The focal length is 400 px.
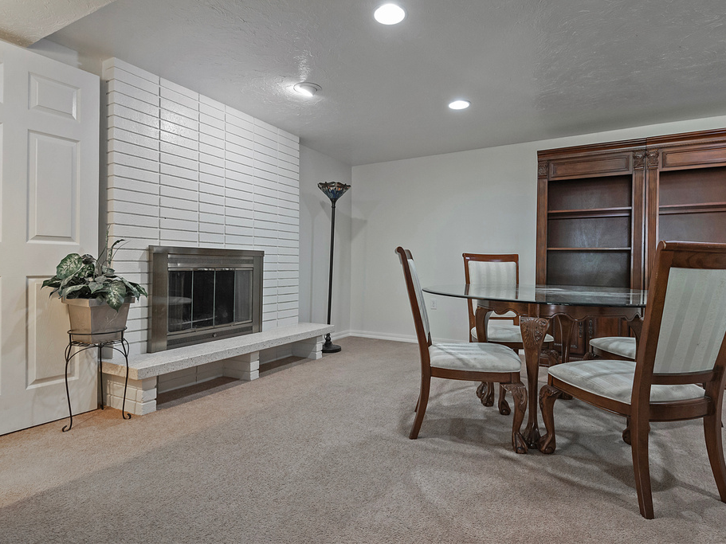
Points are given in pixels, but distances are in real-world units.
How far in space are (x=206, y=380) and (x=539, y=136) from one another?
380 centimetres

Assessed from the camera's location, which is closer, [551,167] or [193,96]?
[193,96]

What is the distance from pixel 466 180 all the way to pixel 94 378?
12.6ft

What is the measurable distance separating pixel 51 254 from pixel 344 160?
3.37 meters

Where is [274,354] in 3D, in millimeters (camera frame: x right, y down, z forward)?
(-849, 793, 3922)

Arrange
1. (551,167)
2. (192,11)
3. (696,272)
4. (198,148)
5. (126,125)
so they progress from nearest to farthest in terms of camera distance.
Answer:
(696,272) < (192,11) < (126,125) < (198,148) < (551,167)

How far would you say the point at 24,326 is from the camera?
2.25 meters

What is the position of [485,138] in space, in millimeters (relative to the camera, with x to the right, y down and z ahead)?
(1256, -1366, 4048)

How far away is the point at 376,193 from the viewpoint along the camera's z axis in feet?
16.9

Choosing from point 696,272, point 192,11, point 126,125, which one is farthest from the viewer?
point 126,125

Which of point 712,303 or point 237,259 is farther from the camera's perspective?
point 237,259

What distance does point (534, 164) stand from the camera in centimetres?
414

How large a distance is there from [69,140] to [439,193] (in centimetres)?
347

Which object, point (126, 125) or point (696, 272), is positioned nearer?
point (696, 272)

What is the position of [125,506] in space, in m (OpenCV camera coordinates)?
(-0.86, 0.85, 1.49)

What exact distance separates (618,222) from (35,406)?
183 inches

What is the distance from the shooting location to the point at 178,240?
300 cm

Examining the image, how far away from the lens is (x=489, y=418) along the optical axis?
2324 mm

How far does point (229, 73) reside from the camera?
275cm

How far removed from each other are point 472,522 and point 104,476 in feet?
4.88

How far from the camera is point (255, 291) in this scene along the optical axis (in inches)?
141

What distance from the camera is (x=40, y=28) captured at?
6.90 ft

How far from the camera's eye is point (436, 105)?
10.6 feet
